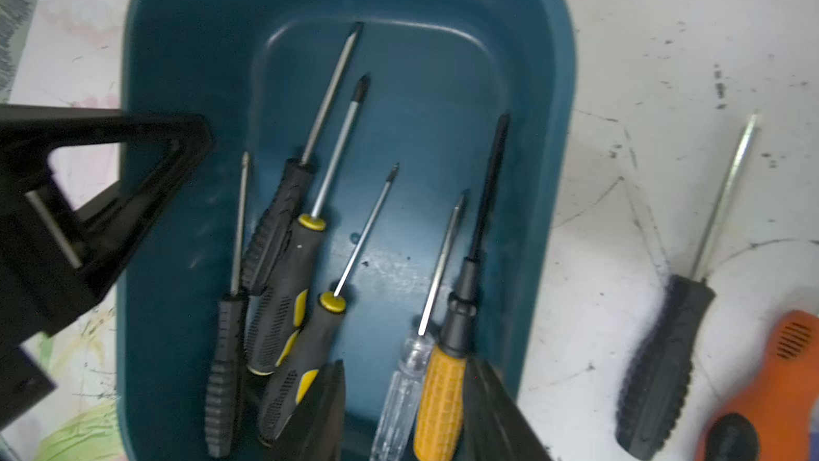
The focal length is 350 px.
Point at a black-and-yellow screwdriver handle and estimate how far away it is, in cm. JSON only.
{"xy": [277, 319], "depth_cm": 18.2}
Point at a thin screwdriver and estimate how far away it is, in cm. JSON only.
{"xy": [655, 386], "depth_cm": 14.3}
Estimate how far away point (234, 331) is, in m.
0.184
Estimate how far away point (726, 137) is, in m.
0.154
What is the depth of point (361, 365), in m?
0.195
